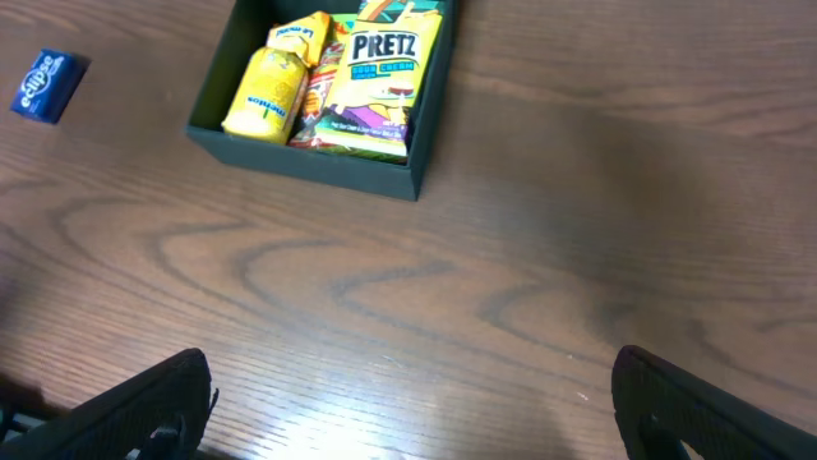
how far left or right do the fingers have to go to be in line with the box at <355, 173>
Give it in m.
My estimate is 0.044 metres left.

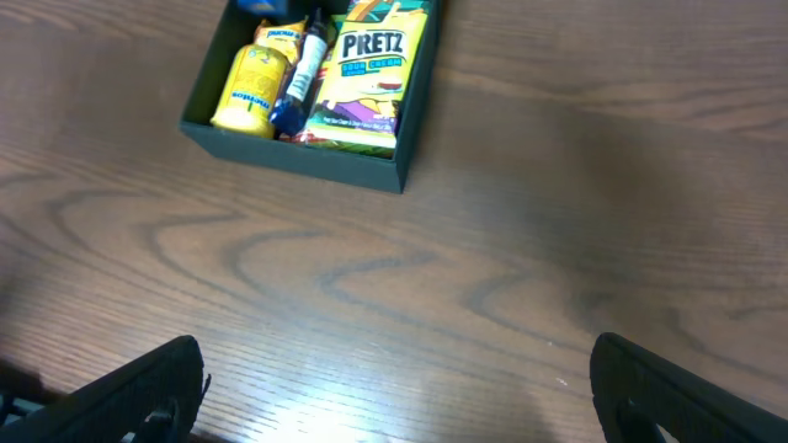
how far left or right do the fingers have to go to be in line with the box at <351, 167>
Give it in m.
My estimate is 0.036 metres left.

